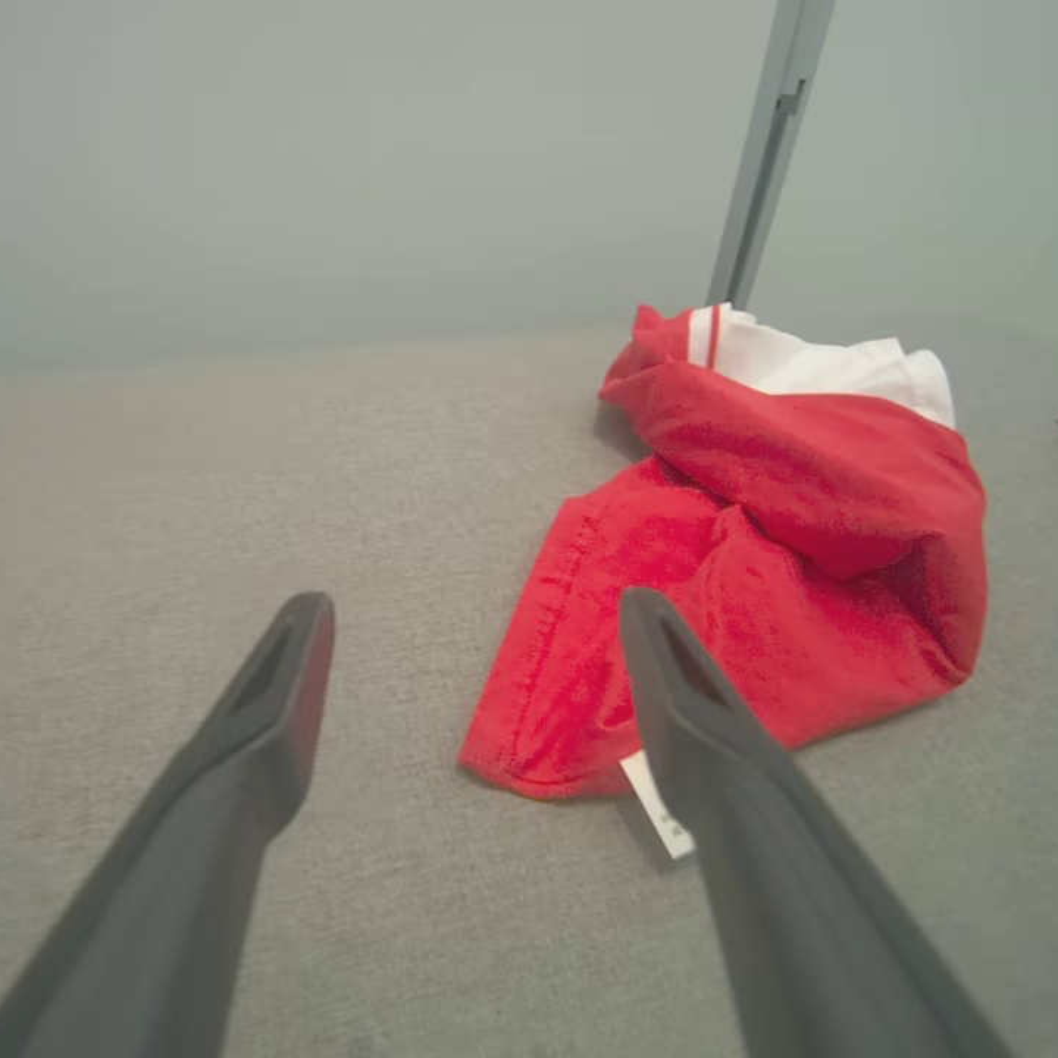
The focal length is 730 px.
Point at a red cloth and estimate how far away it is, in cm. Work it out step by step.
Location: (798, 516)
Endpoints: (548, 532), (951, 689)
Size in pixels = √((951 − 548)² + (689 − 532)²) = 433 px
Physical size ≈ 16.3 cm
Distance from the camera = focal length × physical size ÷ size in pixels = 730 × 16.3 ÷ 433 = 27.5 cm
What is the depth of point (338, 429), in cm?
38.9
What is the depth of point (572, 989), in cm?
20.2
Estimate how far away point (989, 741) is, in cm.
26.6
